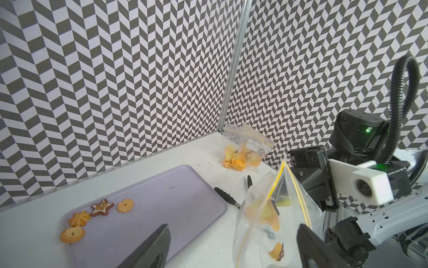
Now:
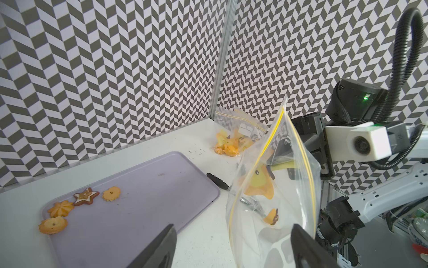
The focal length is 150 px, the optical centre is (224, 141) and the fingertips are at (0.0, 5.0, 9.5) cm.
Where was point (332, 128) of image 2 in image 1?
[336, 163]
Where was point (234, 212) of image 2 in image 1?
[242, 245]
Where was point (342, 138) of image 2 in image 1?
[345, 176]
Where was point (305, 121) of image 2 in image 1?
[308, 155]
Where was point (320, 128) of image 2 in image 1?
[324, 162]
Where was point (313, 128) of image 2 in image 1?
[316, 162]
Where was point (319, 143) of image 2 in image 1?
[323, 178]
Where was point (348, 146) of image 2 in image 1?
[351, 186]
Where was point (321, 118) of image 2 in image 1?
[324, 151]
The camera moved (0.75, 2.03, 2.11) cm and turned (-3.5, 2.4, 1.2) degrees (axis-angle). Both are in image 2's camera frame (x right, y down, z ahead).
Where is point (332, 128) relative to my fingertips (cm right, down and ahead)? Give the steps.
In image 1: (336, 163)
Lens distortion: small, but non-square pixels can throw off triangulation
Depth by eye: about 20.5 cm
Right of the camera = (x - centre x) * depth / focal length = (332 - 224) * 20.5 / 150 = 14.8 cm
Down from the camera = (y - centre y) * depth / focal length = (128 - 141) * 20.5 / 150 = -1.8 cm
Offset = (right, down, depth) - fingertips = (14.8, -1.8, 20.5) - (0.0, 5.0, 9.5) = (14.8, -6.8, 11.0) cm
Would closing now pinch that exact spot? no
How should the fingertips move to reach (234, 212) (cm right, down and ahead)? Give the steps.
In image 1: (242, 245)
Lens distortion: small, but non-square pixels can throw off triangulation
Depth by eye: about 13.8 cm
Right of the camera: about 0.9 cm
Down from the camera: about 6.1 cm
Offset = (right, down, depth) - fingertips = (0.9, 6.1, 13.8) - (0.0, 5.0, 9.5) = (0.9, 1.1, 4.3) cm
Would closing now pinch that exact spot? no
